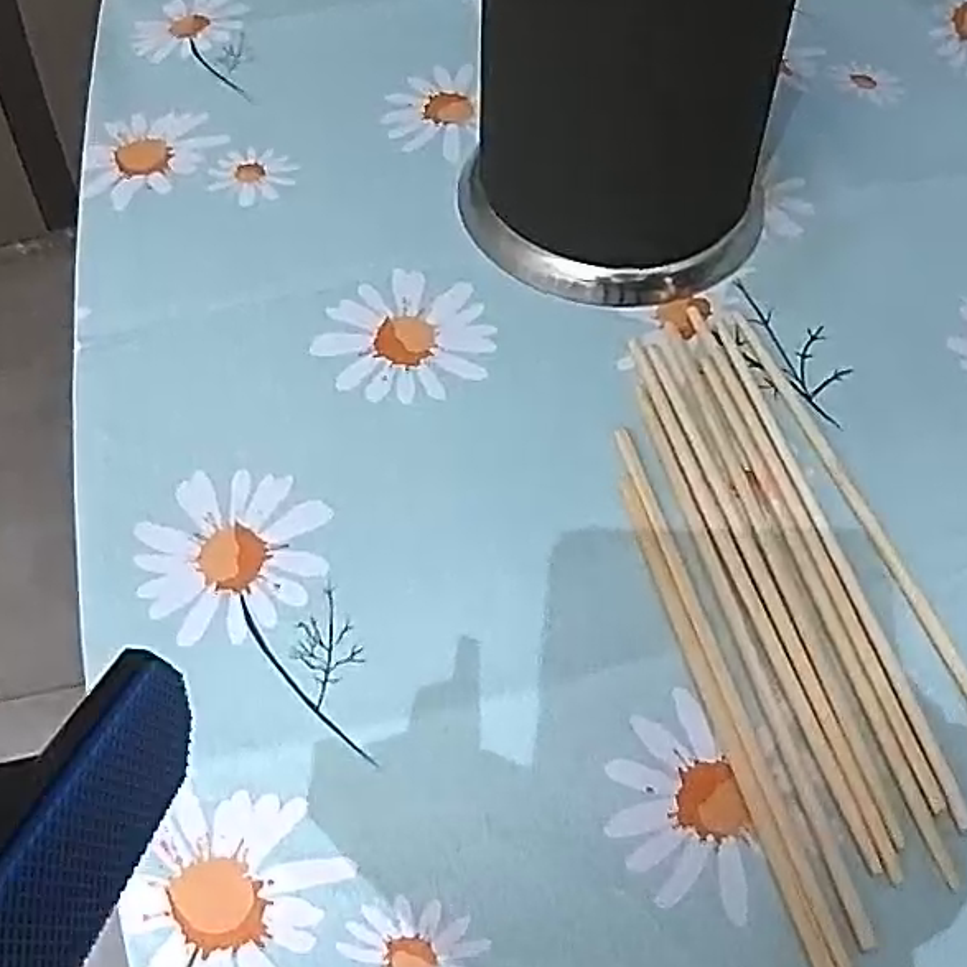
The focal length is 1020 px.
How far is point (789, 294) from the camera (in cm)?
38.4
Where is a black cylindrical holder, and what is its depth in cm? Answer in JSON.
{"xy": [643, 50], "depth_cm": 29.8}
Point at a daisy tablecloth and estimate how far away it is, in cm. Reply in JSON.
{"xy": [338, 527], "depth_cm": 30.4}
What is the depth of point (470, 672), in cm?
27.9
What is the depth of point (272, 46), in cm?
46.2
